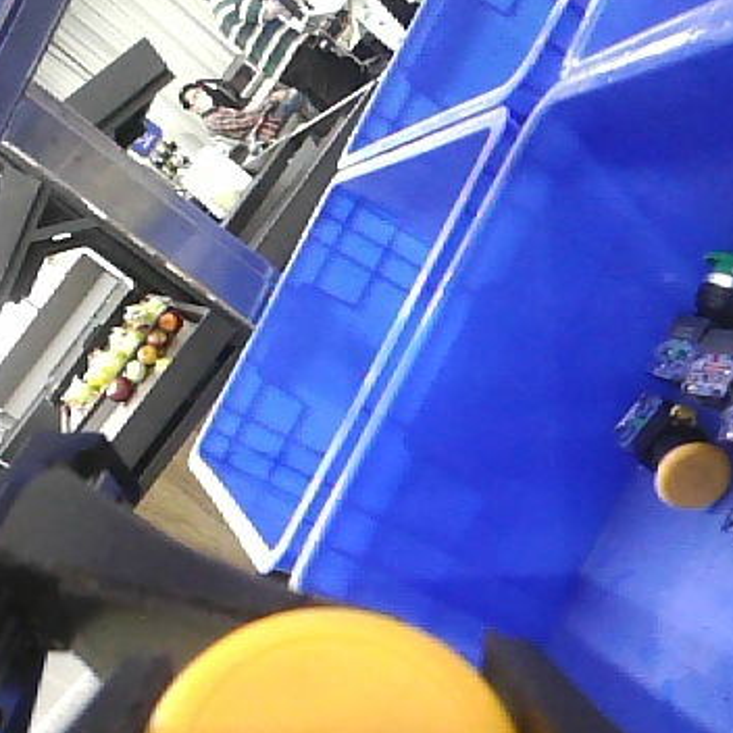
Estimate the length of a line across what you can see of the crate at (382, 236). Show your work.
True span: about 32.6 cm
Opposite edges: (231, 526), (435, 135)
Apparent span = sqrt((435 - 231)^2 + (526 - 135)^2) = 441 px
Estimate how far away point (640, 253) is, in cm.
59.0
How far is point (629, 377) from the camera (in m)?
0.600
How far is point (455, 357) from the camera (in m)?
0.574
